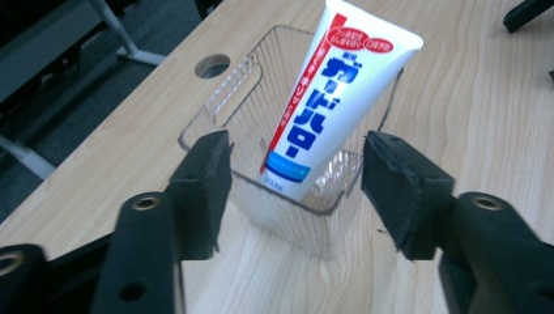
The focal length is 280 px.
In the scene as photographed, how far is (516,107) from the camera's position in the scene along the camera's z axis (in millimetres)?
256

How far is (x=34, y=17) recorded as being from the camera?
1327mm

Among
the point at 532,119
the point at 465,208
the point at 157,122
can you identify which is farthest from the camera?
the point at 157,122

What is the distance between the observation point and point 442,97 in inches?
10.96

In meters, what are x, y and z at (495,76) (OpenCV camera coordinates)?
(0.218, -0.080, 0.280)

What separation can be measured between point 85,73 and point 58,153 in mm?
615

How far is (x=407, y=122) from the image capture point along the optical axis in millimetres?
270

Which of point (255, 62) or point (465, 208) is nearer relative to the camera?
point (465, 208)

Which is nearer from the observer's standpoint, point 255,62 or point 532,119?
point 255,62

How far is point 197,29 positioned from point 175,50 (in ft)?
0.179

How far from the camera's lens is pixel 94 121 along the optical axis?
1460mm

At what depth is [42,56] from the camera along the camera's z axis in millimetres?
1365

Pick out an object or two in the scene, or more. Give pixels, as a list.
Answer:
- clear plastic bin (261, 131)

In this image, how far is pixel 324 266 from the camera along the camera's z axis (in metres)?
0.211

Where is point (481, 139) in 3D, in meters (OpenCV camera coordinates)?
(0.178, -0.016, 0.246)

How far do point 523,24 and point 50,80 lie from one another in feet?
7.347

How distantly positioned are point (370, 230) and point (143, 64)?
178.4 centimetres

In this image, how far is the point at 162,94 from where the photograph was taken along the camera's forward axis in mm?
369
